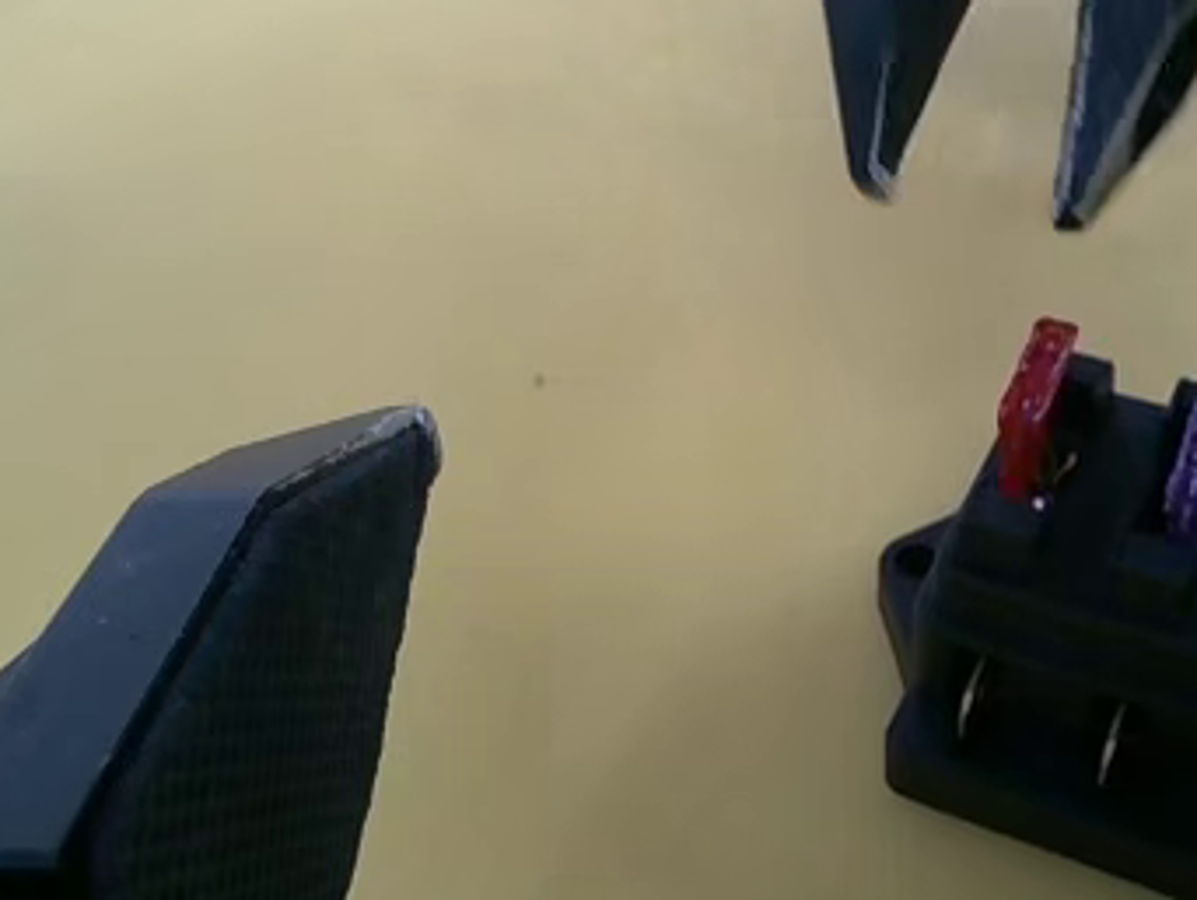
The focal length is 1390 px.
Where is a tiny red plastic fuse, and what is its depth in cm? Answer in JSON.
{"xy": [1027, 411], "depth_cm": 15.3}
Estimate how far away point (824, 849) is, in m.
0.150
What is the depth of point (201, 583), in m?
0.070
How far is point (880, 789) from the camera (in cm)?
15.5
